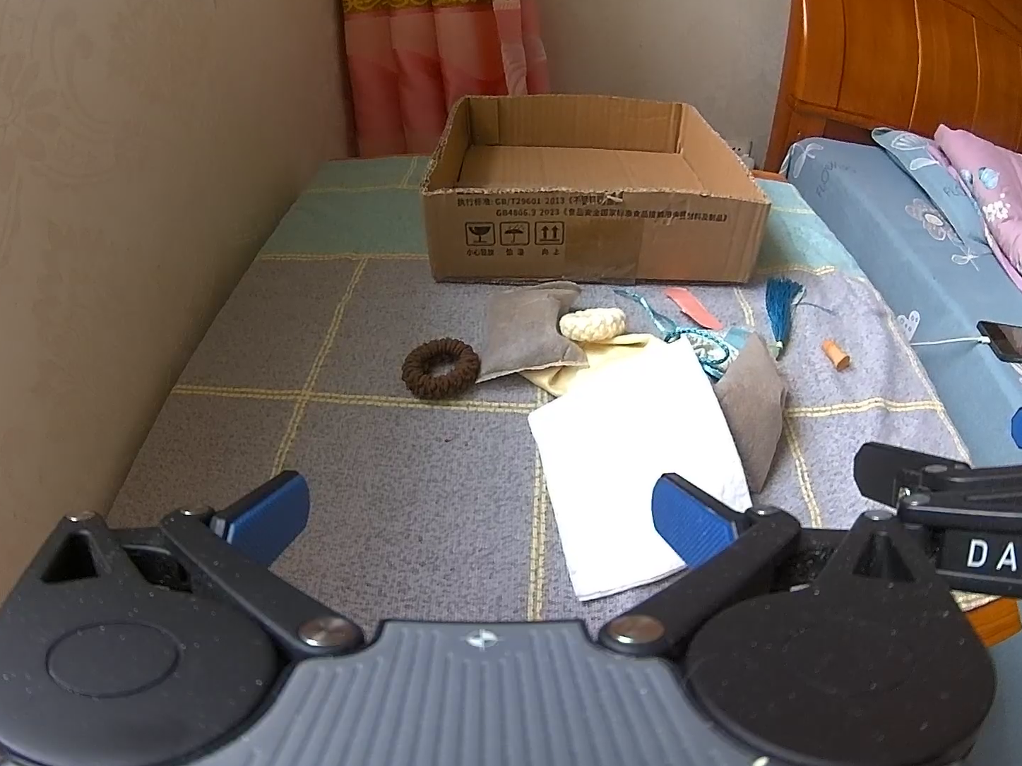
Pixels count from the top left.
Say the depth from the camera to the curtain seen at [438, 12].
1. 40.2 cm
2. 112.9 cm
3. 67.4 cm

3.

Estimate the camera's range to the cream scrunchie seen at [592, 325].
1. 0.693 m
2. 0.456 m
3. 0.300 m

3.

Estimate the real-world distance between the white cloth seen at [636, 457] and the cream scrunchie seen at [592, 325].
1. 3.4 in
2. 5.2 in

1.

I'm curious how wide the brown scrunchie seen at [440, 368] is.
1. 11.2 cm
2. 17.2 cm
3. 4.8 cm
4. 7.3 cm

3.

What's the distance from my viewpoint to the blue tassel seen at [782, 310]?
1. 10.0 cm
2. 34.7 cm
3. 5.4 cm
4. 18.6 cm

2.

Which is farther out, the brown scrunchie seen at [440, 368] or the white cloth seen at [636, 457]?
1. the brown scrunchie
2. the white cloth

1.

